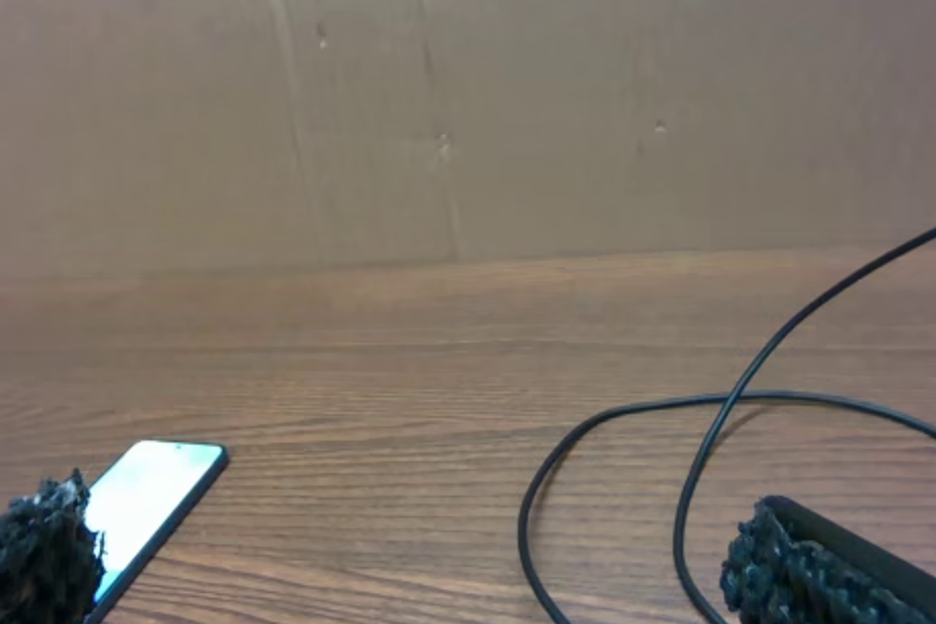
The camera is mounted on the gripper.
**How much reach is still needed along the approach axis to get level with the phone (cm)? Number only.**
23.5

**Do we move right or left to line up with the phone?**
left

